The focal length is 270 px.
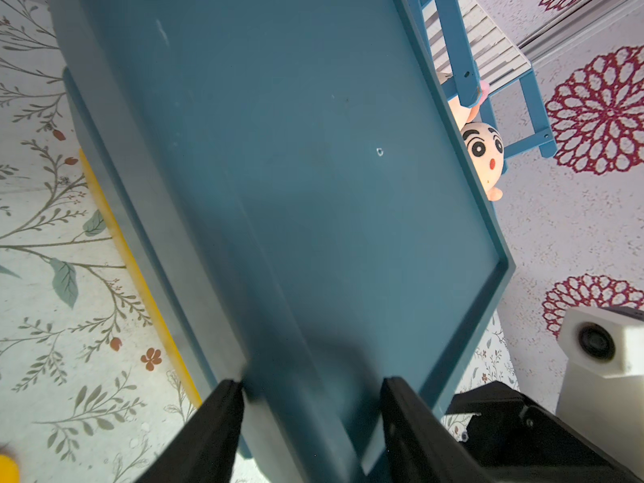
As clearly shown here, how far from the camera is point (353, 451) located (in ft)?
0.27

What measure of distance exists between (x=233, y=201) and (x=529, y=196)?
2.514 feet

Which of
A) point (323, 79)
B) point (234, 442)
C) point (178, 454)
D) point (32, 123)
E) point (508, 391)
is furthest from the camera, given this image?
point (32, 123)

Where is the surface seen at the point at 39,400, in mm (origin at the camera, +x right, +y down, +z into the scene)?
(-207, 109, 194)

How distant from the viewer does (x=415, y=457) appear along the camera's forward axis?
72 millimetres

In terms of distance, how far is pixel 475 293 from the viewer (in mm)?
159

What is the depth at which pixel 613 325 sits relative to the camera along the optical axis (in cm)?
16.5

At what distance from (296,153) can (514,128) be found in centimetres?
75.3

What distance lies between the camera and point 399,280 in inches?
4.84

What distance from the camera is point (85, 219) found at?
0.766ft

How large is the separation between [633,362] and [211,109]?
24.9cm

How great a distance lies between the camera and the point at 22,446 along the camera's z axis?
0.607 ft

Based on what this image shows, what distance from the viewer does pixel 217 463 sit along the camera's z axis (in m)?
0.07

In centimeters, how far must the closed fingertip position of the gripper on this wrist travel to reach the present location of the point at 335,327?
2.2

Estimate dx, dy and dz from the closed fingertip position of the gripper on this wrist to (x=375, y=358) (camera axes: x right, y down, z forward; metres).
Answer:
(0.021, -0.008, 0.008)

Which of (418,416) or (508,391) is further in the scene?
(508,391)

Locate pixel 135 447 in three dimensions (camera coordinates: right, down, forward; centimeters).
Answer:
(-15.2, 15.8, 21.9)

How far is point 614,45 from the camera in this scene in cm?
51.2

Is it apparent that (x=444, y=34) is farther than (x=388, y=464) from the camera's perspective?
Yes

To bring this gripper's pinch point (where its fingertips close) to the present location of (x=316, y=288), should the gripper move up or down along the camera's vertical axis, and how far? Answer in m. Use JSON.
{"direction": "up", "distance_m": 0.034}

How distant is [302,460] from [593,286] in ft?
2.48

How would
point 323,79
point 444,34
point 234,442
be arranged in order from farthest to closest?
point 444,34 → point 323,79 → point 234,442

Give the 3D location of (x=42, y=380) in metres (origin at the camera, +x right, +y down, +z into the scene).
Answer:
(-0.208, 0.097, 0.198)

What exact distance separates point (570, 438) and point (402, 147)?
0.20 m

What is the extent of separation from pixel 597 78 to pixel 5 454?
0.94m

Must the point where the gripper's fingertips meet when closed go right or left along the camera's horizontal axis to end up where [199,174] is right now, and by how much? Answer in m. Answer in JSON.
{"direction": "left", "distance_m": 0.031}

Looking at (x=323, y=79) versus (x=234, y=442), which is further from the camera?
(x=323, y=79)
